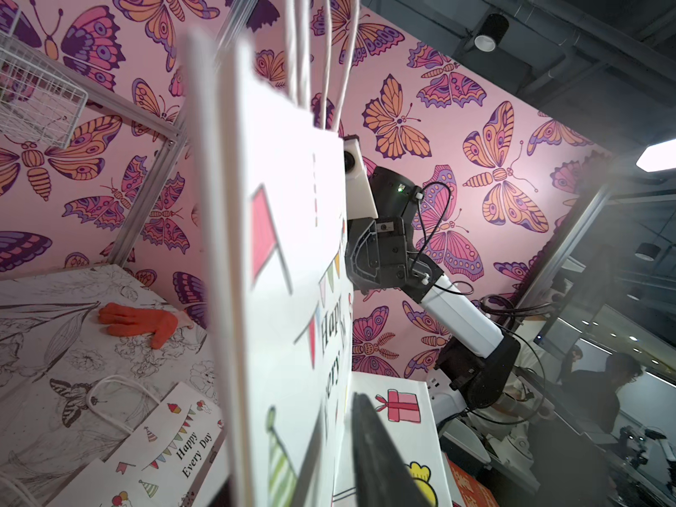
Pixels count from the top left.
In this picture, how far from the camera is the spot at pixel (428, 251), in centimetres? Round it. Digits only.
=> 77
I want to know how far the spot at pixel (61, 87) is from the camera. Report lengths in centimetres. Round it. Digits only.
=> 48
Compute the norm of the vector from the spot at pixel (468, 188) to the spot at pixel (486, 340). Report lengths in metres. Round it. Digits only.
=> 0.42
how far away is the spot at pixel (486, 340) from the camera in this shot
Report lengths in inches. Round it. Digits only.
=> 18
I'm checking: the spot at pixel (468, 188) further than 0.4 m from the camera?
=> yes
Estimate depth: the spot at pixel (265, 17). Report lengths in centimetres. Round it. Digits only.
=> 75
